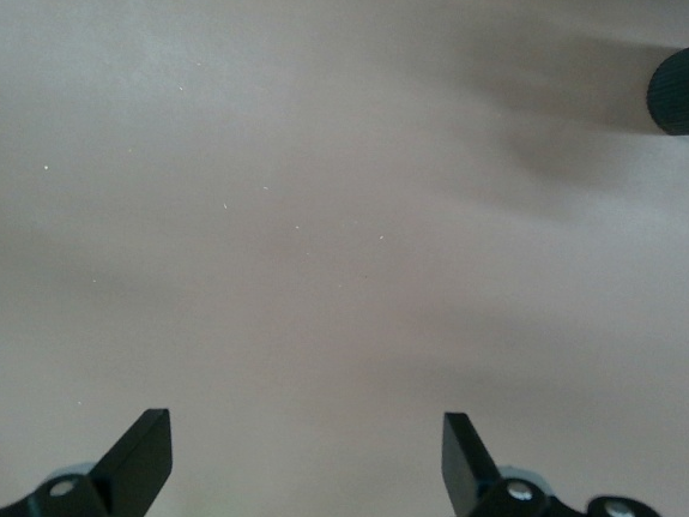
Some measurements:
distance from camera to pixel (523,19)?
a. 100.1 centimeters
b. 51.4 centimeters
b

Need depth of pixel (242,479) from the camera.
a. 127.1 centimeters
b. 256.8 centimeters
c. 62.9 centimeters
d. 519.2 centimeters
c

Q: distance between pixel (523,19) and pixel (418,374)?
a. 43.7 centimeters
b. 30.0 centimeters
a

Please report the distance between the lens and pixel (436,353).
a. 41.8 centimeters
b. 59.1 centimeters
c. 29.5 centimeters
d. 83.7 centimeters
b

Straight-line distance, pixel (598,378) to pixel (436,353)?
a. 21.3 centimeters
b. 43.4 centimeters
a

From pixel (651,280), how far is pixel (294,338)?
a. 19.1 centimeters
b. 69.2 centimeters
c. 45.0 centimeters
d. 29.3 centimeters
c

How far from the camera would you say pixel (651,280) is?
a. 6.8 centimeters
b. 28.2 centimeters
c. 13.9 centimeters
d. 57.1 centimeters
d

